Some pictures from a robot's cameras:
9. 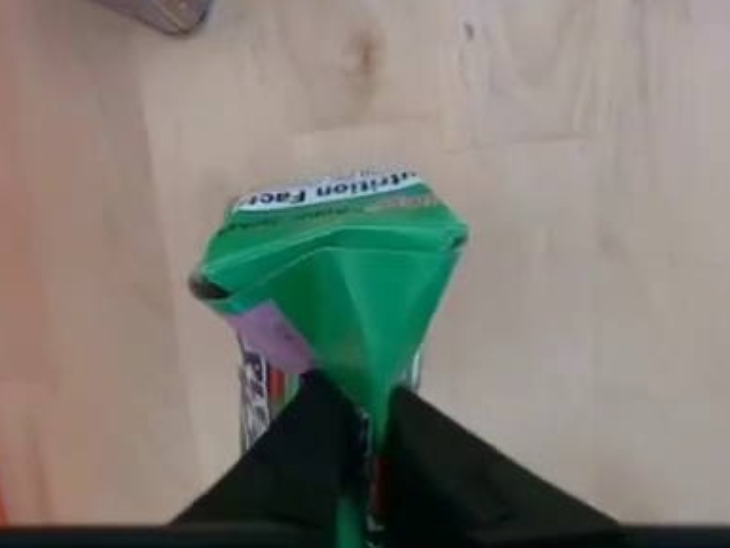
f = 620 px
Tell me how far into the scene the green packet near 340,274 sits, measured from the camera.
In camera coordinates, the green packet near 340,274 has a depth of 8.9 cm.

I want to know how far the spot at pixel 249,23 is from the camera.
The camera sees the spot at pixel 249,23 at a depth of 19.1 cm.

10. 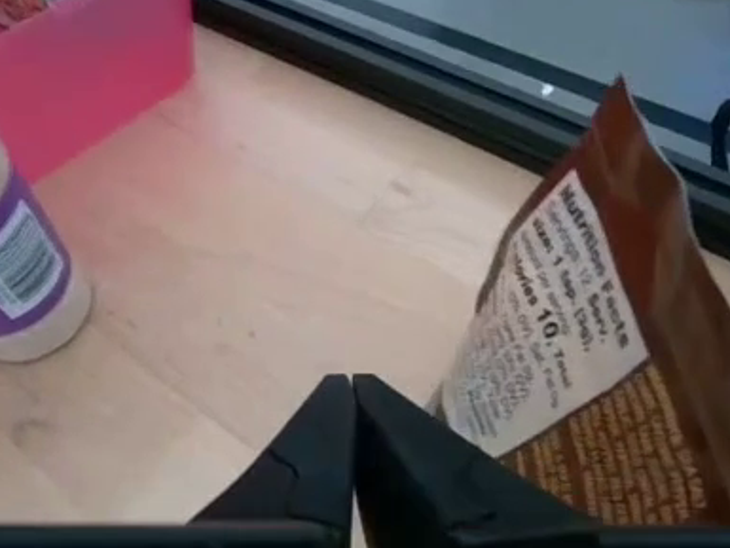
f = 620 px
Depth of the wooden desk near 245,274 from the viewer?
The camera's distance to the wooden desk near 245,274 comes out to 23.2 cm.

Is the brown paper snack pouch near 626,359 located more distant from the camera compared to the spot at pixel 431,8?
No.

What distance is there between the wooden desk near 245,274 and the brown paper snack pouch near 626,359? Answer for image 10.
Measured point to point, the wooden desk near 245,274 and the brown paper snack pouch near 626,359 are 15.6 cm apart.

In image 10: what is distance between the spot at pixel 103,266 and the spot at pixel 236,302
The 3D distance between the spot at pixel 103,266 and the spot at pixel 236,302 comes to 5.8 cm.

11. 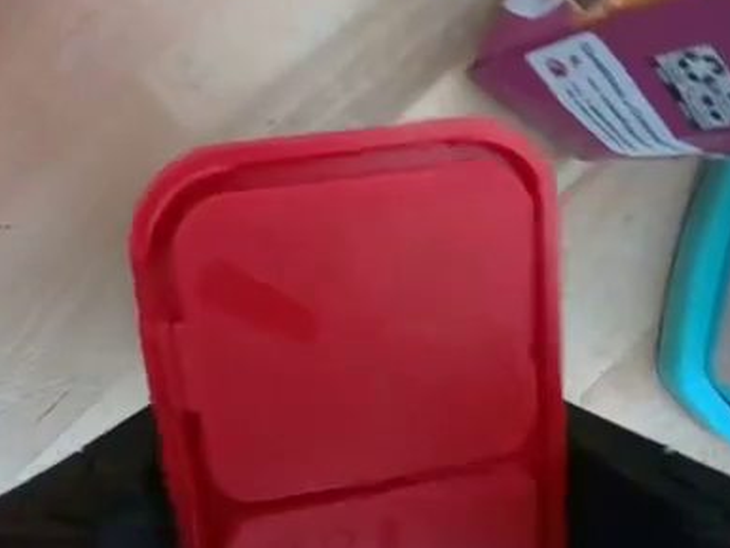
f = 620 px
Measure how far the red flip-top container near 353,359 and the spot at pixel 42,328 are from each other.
The red flip-top container near 353,359 and the spot at pixel 42,328 sit about 9.6 cm from each other.

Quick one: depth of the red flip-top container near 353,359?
The photo places the red flip-top container near 353,359 at a depth of 6.7 cm.

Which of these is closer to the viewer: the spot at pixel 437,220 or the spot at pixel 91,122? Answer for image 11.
Of the spot at pixel 437,220 and the spot at pixel 91,122, the one in front from the camera's view is the spot at pixel 437,220.

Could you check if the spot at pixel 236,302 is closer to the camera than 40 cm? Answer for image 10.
Yes.

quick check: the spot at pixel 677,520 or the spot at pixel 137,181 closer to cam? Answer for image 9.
Depth-wise, of the spot at pixel 677,520 and the spot at pixel 137,181, the nearer is the spot at pixel 137,181.

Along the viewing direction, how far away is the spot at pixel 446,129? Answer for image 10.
The spot at pixel 446,129 is at a depth of 27.2 cm.

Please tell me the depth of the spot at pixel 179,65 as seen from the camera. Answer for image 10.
The spot at pixel 179,65 sits 27.9 cm from the camera.

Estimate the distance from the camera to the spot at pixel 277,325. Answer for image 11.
In camera coordinates, the spot at pixel 277,325 has a depth of 6.5 cm.

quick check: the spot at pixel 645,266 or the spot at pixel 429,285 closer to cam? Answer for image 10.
Of the two, the spot at pixel 645,266 and the spot at pixel 429,285, the one nearest the camera is the spot at pixel 645,266.

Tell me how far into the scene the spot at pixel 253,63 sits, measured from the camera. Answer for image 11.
The spot at pixel 253,63 sits 13.9 cm from the camera.

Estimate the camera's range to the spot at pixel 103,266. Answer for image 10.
The spot at pixel 103,266 sits 23.3 cm from the camera.

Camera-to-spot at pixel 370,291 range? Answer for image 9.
The camera sees the spot at pixel 370,291 at a depth of 9.1 cm.

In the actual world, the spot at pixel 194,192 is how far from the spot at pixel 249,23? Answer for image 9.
The distance separating the spot at pixel 194,192 and the spot at pixel 249,23 is roughly 5.6 cm.

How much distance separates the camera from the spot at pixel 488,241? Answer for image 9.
The photo places the spot at pixel 488,241 at a depth of 20.7 cm.

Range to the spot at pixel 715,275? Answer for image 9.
From the lens, the spot at pixel 715,275 is about 21.2 cm away.

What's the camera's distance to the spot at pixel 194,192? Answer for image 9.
In camera coordinates, the spot at pixel 194,192 has a depth of 20.0 cm.

